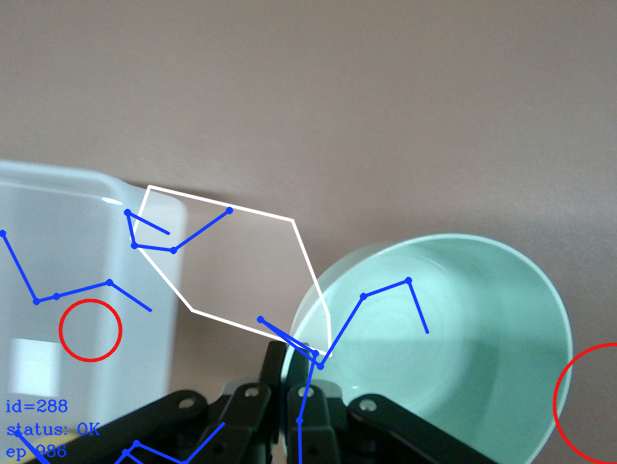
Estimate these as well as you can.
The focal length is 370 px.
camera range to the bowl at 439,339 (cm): 19.2
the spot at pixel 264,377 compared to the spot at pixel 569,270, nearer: spot at pixel 264,377
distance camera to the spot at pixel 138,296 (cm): 22.8
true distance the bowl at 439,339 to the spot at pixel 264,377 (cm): 10.3
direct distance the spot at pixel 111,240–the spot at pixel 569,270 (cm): 33.8
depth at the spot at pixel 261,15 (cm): 26.9
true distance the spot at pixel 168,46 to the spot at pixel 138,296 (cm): 18.2
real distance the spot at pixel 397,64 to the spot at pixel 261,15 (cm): 10.5
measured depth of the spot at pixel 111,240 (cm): 28.5
